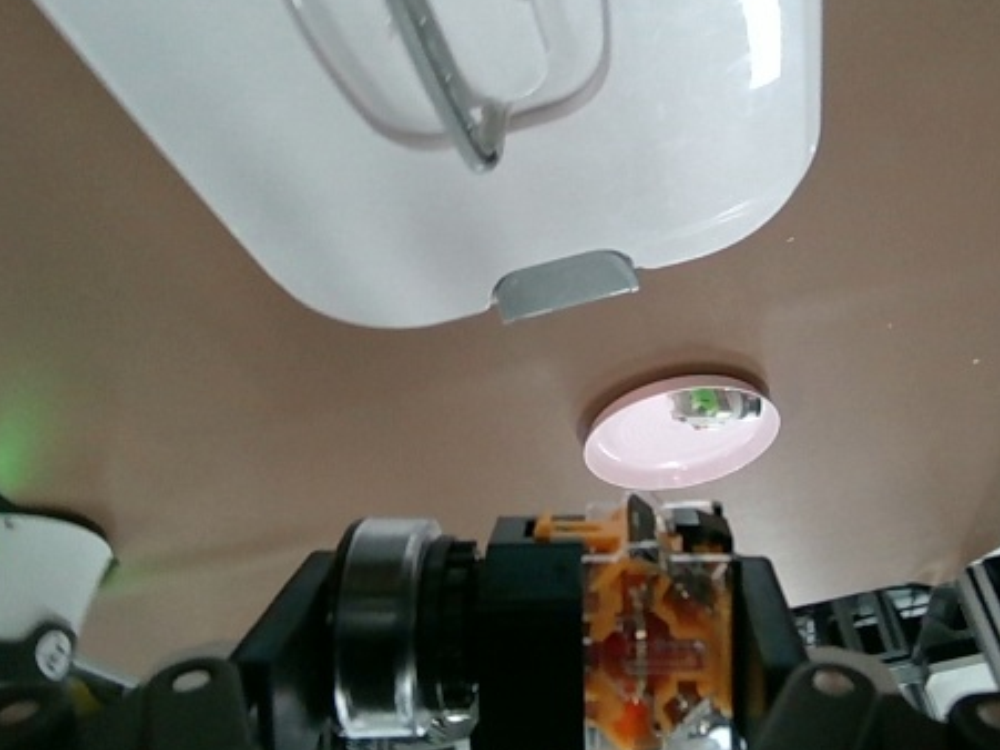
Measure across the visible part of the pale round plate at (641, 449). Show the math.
Actual size: about 18.0 cm
Opposite edges: (587, 457), (775, 406)
Apparent size = sqrt((775 - 587)^2 + (457 - 406)^2) = 195 px
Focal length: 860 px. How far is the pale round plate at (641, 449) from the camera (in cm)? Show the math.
Distance from the camera = focal length * actual size / apparent size = 860 * 18.0 / 195 = 79.4 cm
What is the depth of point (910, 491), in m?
1.020
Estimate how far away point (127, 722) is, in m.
0.110
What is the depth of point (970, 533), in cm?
116.0
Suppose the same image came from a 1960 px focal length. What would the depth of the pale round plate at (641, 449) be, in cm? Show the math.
Distance from the camera = focal length * actual size / apparent size = 1960 * 18.0 / 195 = 180.9 cm
